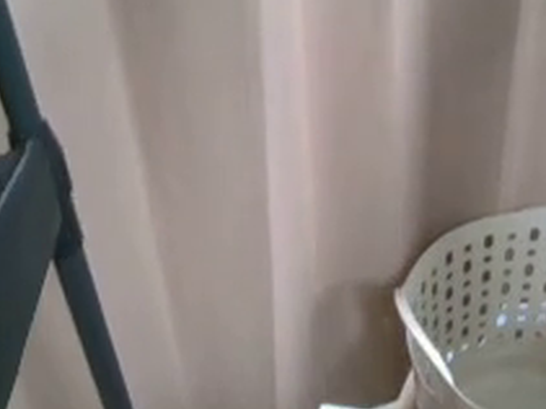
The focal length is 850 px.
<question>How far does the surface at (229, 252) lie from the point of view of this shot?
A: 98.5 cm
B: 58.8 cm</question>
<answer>A: 98.5 cm</answer>
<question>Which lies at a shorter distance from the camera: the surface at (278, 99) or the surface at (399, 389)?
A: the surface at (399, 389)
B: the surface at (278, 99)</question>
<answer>B: the surface at (278, 99)</answer>
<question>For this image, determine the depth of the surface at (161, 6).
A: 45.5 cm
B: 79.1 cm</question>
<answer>B: 79.1 cm</answer>
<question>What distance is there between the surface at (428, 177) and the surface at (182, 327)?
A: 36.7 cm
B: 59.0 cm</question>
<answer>A: 36.7 cm</answer>
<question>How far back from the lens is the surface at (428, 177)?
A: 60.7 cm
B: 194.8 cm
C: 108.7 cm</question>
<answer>C: 108.7 cm</answer>
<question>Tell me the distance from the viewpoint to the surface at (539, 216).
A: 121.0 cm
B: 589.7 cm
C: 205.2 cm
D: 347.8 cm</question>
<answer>A: 121.0 cm</answer>
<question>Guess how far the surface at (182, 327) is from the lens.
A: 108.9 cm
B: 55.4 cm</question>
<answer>A: 108.9 cm</answer>
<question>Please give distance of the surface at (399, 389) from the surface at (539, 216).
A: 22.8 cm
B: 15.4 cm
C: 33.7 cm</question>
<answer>C: 33.7 cm</answer>
